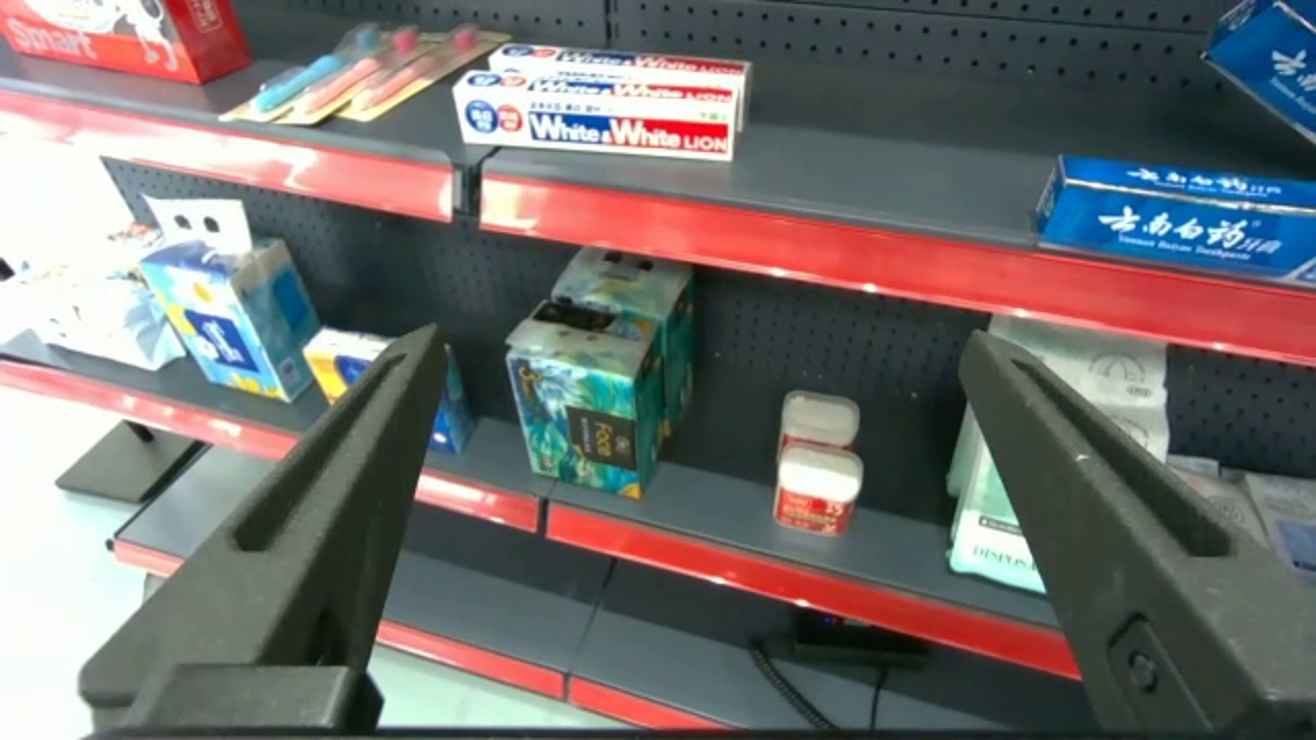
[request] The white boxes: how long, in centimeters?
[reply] Roughly 20.3 centimeters at its longest.
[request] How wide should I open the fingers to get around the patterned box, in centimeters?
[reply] 14.4 centimeters, roughly.
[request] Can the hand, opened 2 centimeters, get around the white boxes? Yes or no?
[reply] No
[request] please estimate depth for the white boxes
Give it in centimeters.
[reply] 47.7 centimeters or so.
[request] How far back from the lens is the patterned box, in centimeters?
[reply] 62.0 centimeters.
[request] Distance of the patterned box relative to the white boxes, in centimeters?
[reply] Best guess: 23.6 centimeters.
